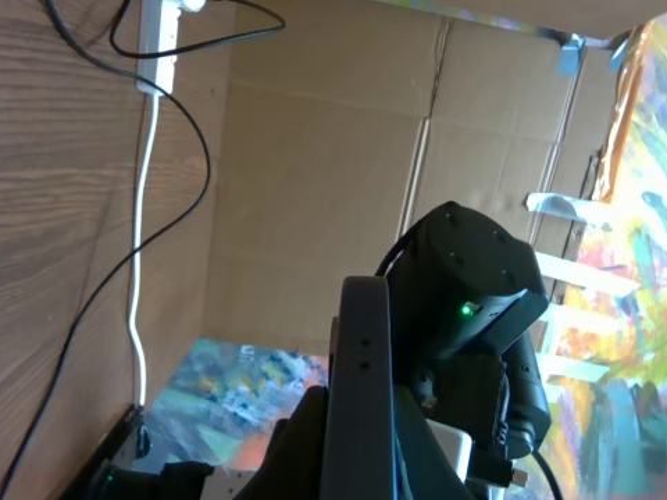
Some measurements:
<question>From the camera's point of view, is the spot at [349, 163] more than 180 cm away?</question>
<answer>No.</answer>
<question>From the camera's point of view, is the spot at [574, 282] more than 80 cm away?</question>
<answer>Yes.</answer>
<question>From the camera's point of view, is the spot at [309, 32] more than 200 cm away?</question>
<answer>No.</answer>
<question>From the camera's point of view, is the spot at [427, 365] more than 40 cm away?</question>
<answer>No.</answer>
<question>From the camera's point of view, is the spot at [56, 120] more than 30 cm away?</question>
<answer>Yes.</answer>
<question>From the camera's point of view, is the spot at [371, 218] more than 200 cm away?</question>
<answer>No.</answer>
